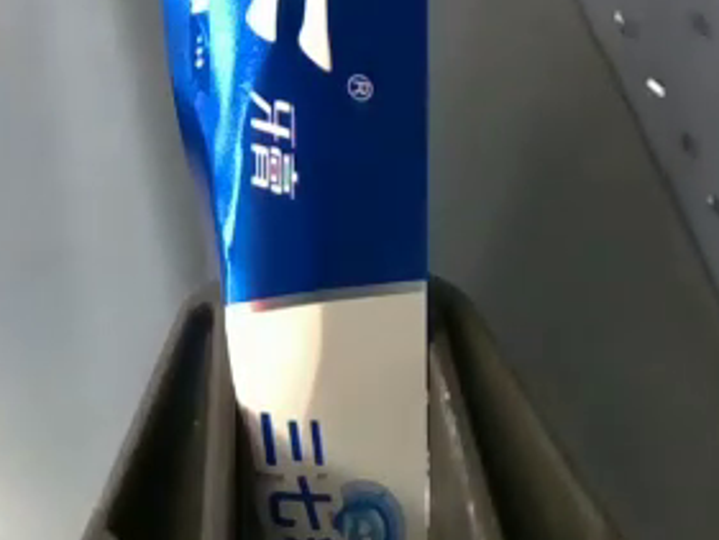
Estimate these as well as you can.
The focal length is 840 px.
* **farther from viewpoint the box at pixel (295, 80) vs the spot at pixel (566, 216):** The spot at pixel (566, 216)
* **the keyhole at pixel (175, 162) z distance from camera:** Not visible
* **the spot at pixel (285, 454)–the spot at pixel (37, 395) distance:** 118 millimetres
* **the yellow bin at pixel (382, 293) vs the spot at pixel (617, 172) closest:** No yellow bin in this image
